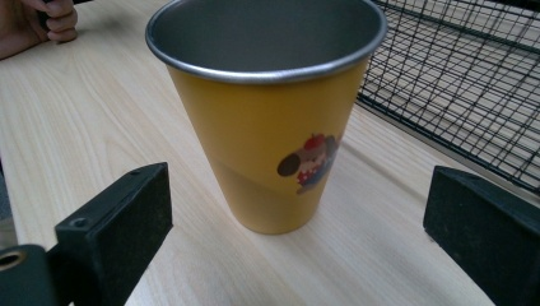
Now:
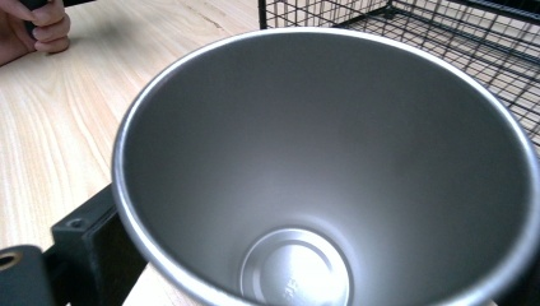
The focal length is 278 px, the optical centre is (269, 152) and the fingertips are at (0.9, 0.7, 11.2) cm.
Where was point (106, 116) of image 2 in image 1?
[115, 87]
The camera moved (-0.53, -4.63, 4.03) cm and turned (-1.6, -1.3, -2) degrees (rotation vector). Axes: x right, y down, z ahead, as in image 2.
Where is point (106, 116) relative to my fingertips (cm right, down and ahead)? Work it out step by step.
Match in image 1: (115, 87)
Lens distortion: small
Corrected for the turn = (115, 87) rotated by (1.6, 1.3, 2) degrees = (125, 74)
Disparity in y = 74 − 116 = -42 px
Pixels from centre = 74 − 152 = -78 px
Depth = (focal length × move down − pixels from centre × move ahead) / disparity = (278 × (-4.63) − (-78) × 4.03) / (-42) = (-1287.14 − (-314.34)) / (-42) = -972.8 / (-42) = 23.2 cm
Right of the camera ≈ -13.8 cm
Down from the camera ≈ -3.0 cm
From the fingertips = (right, down, depth) − fingertips = (-13.8, -3.0, 23.2) − (0.9, 0.7, 11.2) = (-14.7, -3.7, 12.0) cm
Would the fingertips close on that exact spot? no
